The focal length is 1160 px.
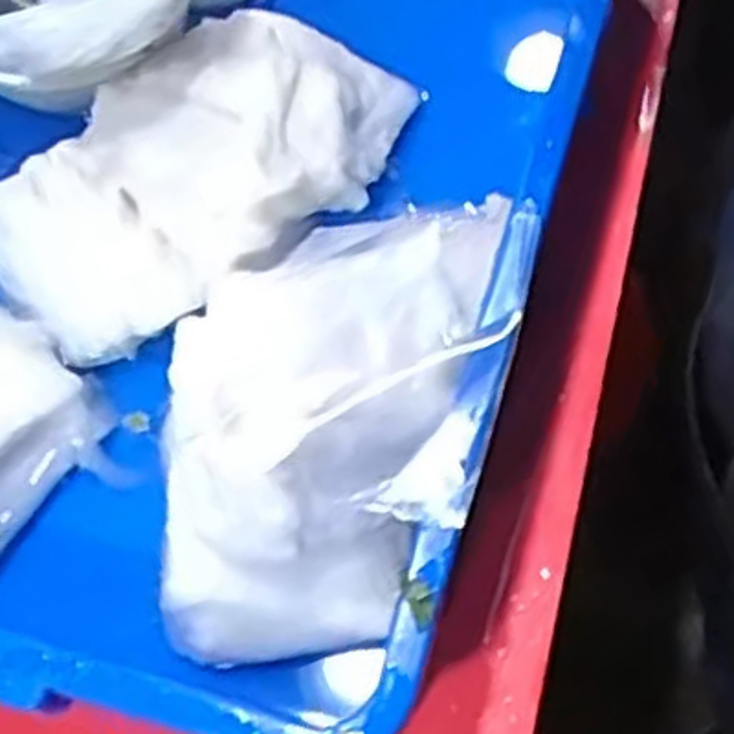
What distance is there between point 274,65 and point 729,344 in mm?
315

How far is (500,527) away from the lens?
23.34 inches

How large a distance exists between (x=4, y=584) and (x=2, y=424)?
0.10 m

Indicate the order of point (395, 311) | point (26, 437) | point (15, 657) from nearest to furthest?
point (15, 657) → point (395, 311) → point (26, 437)

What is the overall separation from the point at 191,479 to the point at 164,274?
0.12 m

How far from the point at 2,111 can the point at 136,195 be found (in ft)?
0.53

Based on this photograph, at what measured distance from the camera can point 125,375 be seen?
636 mm

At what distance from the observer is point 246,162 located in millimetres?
601

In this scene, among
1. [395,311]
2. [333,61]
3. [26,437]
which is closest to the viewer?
[395,311]

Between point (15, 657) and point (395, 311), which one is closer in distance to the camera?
point (15, 657)

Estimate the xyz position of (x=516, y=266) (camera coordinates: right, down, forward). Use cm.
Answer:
(6.6, -4.4, 50.9)

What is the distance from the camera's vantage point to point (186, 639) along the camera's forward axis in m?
0.55

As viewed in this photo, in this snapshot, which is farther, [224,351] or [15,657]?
[224,351]

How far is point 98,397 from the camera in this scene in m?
0.62

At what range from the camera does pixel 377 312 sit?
518 millimetres

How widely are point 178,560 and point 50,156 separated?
236mm

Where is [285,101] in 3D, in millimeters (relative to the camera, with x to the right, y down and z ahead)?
(-43, -140, 618)

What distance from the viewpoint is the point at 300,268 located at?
1.803 feet

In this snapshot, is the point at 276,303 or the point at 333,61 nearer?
the point at 276,303

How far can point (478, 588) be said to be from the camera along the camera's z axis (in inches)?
22.93

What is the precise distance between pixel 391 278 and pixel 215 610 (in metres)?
0.18

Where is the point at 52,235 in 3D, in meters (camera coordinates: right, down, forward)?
(-0.170, -0.071, 0.644)

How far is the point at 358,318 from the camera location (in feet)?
1.69
